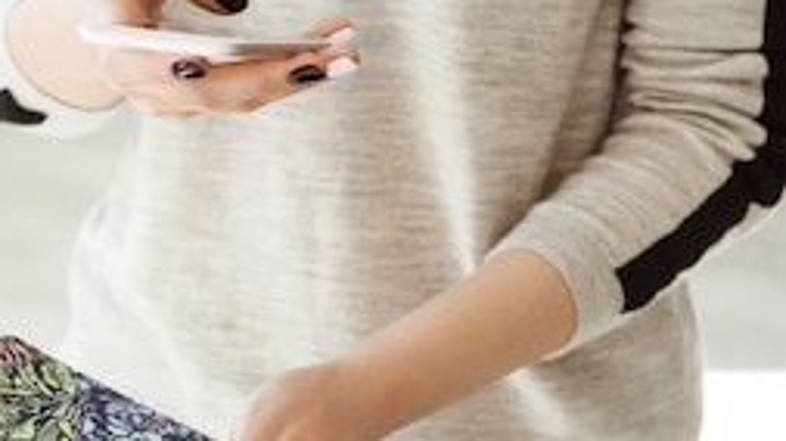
Input: distance camera the white smartphone
In metres, please.
Output: 1.46 meters
Input: Calculate the distance from the white smartphone @ column 200, row 41 to the point at column 302, row 240. In metres, please.
Output: 0.25 meters
Input: What distance separates the point at column 215, row 228 from the point at column 302, row 340? In metres, please.
Output: 0.08 meters
Input: Range to the point at column 302, row 340? In metres, please.
Output: 1.72 meters
Input: Along the viewing direction, how far away is the point at column 302, row 240? In metres, please.
Output: 1.69 meters
Input: What depth does the camera see the point at column 215, row 228 at? In metres, please.
Output: 1.72 meters
